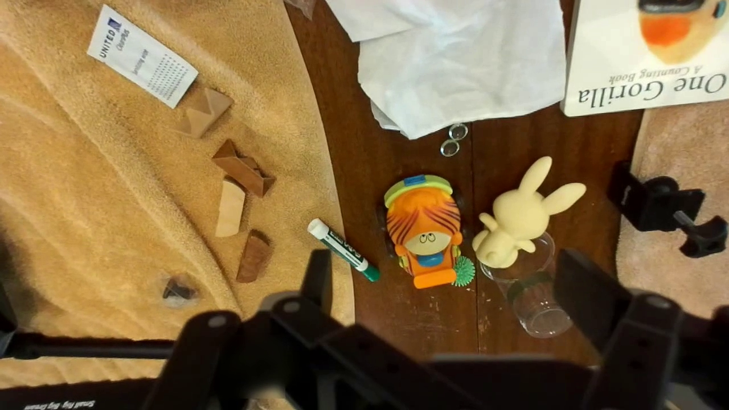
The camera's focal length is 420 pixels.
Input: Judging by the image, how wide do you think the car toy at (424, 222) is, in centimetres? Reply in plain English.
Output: About 7 centimeters.
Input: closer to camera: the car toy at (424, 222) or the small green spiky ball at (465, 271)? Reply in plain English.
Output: The car toy sits closer.
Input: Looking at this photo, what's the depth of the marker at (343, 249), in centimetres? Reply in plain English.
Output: 49 centimeters from the camera.
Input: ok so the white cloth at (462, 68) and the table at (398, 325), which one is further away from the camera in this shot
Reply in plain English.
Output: Looks like the table.
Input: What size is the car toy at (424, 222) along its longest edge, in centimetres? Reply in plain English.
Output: around 13 centimeters
